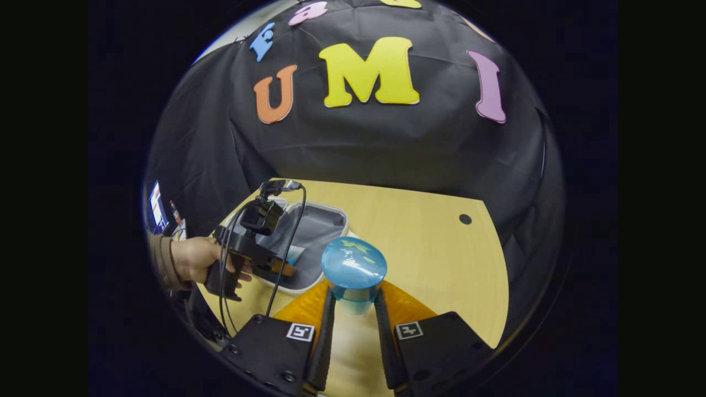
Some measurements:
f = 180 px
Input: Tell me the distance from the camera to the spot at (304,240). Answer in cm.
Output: Relative to the camera, the spot at (304,240) sits at a depth of 50.8 cm.
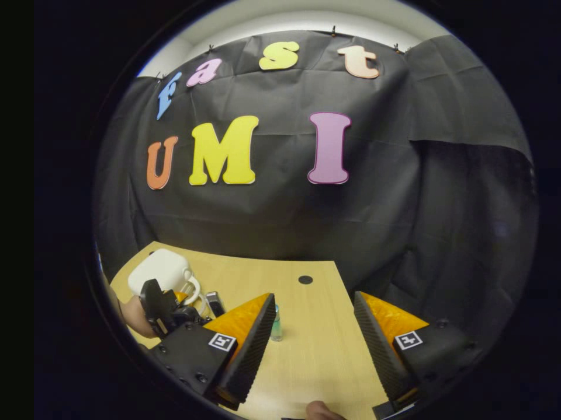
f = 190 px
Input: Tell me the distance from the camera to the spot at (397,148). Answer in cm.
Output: Relative to the camera, the spot at (397,148) sits at a depth of 68.3 cm.
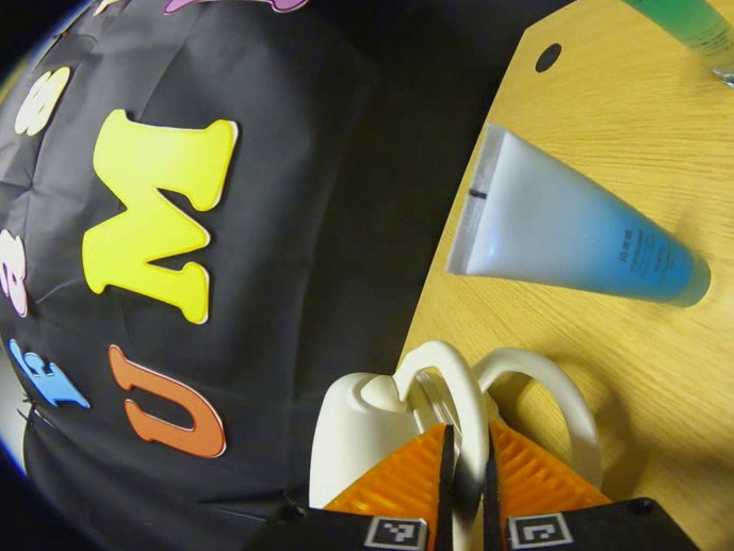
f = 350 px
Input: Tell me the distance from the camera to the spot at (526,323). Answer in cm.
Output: Relative to the camera, the spot at (526,323) sits at a depth of 24.2 cm.
